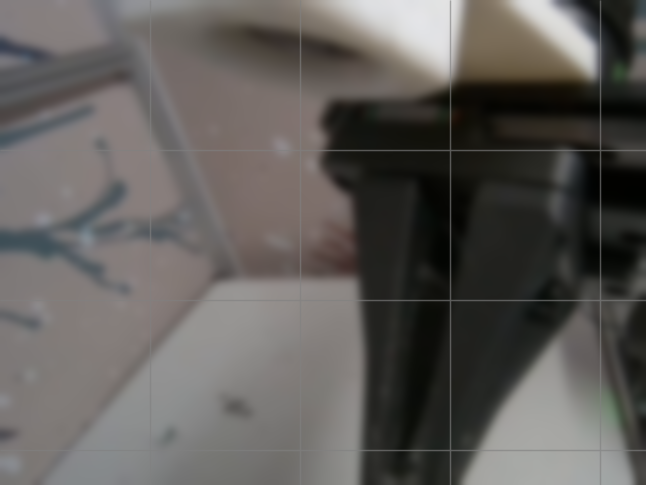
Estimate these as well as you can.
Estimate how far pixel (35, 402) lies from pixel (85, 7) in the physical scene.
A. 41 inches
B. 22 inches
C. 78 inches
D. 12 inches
B. 22 inches

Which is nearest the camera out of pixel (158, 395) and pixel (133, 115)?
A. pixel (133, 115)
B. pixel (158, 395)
B. pixel (158, 395)

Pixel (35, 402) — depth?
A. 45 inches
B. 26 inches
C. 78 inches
B. 26 inches

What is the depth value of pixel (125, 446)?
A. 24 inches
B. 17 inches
A. 24 inches

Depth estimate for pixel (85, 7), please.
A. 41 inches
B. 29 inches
B. 29 inches

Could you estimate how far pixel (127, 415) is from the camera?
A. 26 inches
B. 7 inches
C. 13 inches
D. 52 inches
A. 26 inches

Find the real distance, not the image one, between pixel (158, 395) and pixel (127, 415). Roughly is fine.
2 inches

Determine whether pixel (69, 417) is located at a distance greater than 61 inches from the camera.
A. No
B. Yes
A. No

